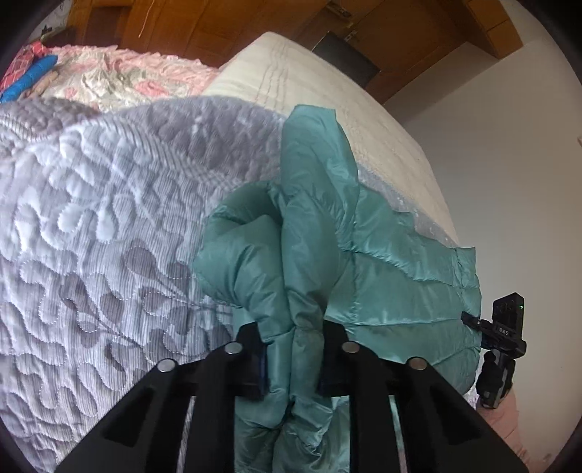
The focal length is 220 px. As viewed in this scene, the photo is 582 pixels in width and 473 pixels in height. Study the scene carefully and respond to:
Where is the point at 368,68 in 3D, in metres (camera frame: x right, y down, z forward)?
(0.456, -1.044, 0.937)

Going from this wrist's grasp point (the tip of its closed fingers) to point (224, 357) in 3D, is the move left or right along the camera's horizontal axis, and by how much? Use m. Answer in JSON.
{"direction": "left", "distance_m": 0.024}

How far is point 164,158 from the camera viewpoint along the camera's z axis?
0.142 m

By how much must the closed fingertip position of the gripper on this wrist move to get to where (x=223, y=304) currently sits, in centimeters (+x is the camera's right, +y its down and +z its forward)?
(-4.7, 0.5, 1.8)

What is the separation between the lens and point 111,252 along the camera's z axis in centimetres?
11.4

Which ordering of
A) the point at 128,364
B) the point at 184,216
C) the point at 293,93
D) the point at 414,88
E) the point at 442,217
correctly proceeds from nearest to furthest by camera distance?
1. the point at 128,364
2. the point at 184,216
3. the point at 293,93
4. the point at 442,217
5. the point at 414,88

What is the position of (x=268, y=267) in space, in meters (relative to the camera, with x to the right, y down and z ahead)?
(-0.011, 0.010, 0.106)

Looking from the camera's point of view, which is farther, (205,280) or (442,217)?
(442,217)

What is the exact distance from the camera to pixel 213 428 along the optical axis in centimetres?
4.1

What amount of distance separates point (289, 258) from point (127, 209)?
12.0 centimetres

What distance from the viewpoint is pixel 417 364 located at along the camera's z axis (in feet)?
0.206

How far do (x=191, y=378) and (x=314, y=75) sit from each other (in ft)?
2.122

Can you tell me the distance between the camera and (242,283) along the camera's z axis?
10.6cm

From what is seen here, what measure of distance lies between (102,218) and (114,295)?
0.052 m

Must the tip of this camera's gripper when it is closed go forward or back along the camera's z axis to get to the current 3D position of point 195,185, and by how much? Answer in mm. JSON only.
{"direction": "forward", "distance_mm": 36}

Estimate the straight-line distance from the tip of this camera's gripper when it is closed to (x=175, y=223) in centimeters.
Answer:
10.1

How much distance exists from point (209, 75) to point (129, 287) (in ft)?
2.850

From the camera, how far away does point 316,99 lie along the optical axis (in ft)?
1.253

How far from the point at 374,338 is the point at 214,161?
0.714 ft

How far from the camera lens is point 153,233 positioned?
0.443 feet

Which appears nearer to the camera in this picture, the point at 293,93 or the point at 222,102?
the point at 222,102

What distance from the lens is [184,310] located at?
0.132 metres

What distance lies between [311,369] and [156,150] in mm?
174

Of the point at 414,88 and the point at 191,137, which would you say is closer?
the point at 191,137

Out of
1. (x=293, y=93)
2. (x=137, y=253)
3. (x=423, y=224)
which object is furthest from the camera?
(x=423, y=224)

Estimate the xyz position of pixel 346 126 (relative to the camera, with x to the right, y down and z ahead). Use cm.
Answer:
(11.5, -24.8, 40.2)

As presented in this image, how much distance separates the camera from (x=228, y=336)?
0.468 feet
